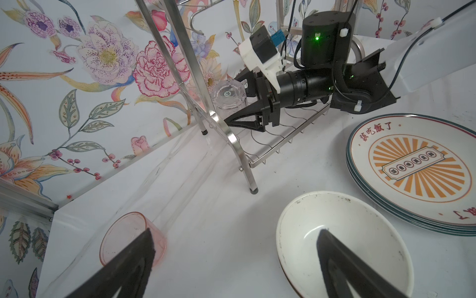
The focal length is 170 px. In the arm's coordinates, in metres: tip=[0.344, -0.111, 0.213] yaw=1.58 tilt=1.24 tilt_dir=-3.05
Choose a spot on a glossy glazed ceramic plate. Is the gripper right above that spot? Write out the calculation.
Glossy glazed ceramic plate: at (412, 159)
Spot straight below the gripper: (268, 286)
Error right in the picture ≈ 0.269 m
Error up in the picture ≈ 0.149 m
Picture right, in the arm's axes = (cos(yaw), sin(yaw)) = (cos(1.58), sin(1.58)) = (-0.009, 1.000)
Picture up, in the arm's axes = (-sin(yaw), cos(yaw)) = (-1.000, -0.009)
Move = error right × picture right + error up × picture up = 0.269 × (-0.009, 1.000) + 0.149 × (-1.000, -0.009) = (-0.151, 0.268) m
Target = tip + move = (0.344, -0.111) + (-0.151, 0.268) = (0.193, 0.157) m
Distance to move = √((-0.151)² + 0.268²) = 0.308 m
Lined up (within 0.02 m)? 0.308 ≥ 0.02, so no
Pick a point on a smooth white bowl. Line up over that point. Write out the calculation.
Smooth white bowl: at (334, 211)
Spot straight below the gripper: (268, 286)
Error right in the picture ≈ 0.102 m
Error up in the picture ≈ 0.062 m
Picture right, in the arm's axes = (cos(yaw), sin(yaw)) = (cos(1.58), sin(1.58)) = (-0.009, 1.000)
Picture up, in the arm's axes = (-sin(yaw), cos(yaw)) = (-1.000, -0.009)
Move = error right × picture right + error up × picture up = 0.102 × (-0.009, 1.000) + 0.062 × (-1.000, -0.009) = (-0.063, 0.101) m
Target = tip + move = (0.344, -0.111) + (-0.063, 0.101) = (0.281, -0.010) m
Distance to move = √((-0.063)² + 0.101²) = 0.119 m
Lined up before moving (within 0.02 m)? 0.119 ≥ 0.02, so no
